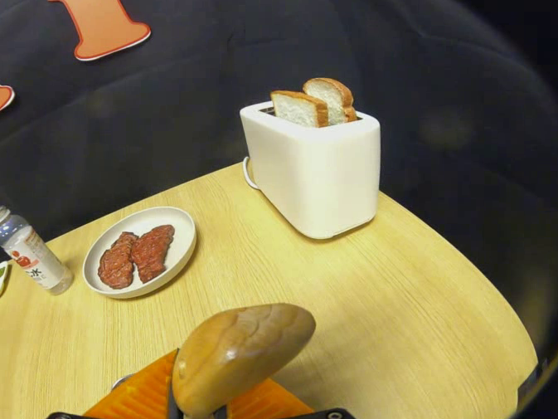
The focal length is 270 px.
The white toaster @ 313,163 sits 275 millimeters from the camera.
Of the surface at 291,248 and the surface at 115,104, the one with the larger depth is the surface at 115,104.
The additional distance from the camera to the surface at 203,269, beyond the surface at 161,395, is 262 millimeters.
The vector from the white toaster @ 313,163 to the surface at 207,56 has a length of 395 millimeters.
